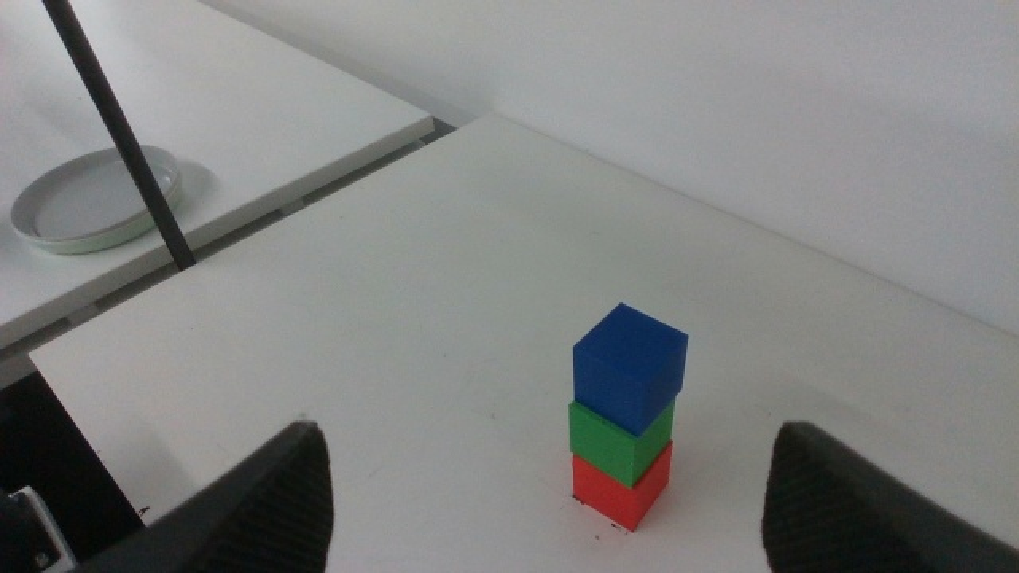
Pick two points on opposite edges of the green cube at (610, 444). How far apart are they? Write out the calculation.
True size ≈ 6.2 cm
Endpoints: (570, 444), (666, 444)
Size in the image = 666 - 570 = 96 px
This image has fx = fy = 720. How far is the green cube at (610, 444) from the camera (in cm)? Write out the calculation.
Distance = focal length × true size / size in the image = 720 × 6.2 / 96 = 46.5 cm
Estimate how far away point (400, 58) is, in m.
1.064
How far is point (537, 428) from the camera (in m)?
0.579
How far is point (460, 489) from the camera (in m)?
0.538
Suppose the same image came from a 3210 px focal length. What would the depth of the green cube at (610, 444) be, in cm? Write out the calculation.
Distance = focal length × true size / size in the image = 3210 × 6.2 / 96 = 207.3 cm
